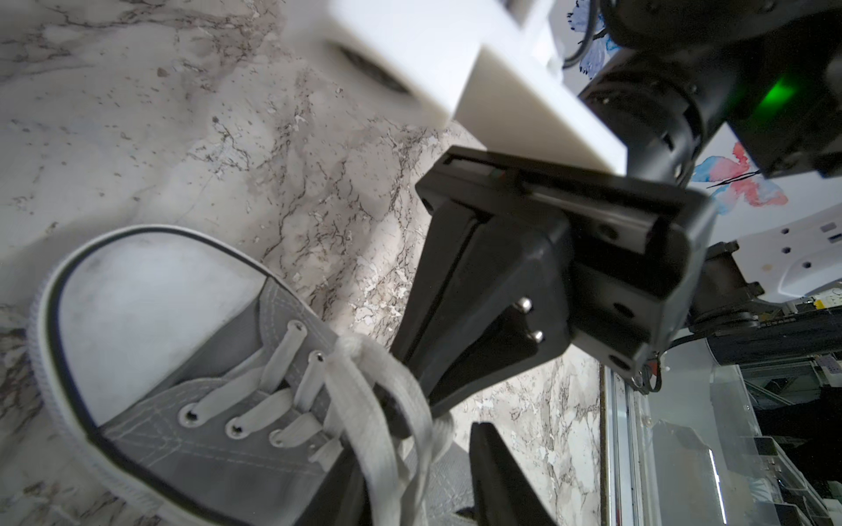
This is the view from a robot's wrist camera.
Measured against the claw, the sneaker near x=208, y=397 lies left.
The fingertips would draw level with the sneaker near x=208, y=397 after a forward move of 1.4 centimeters.
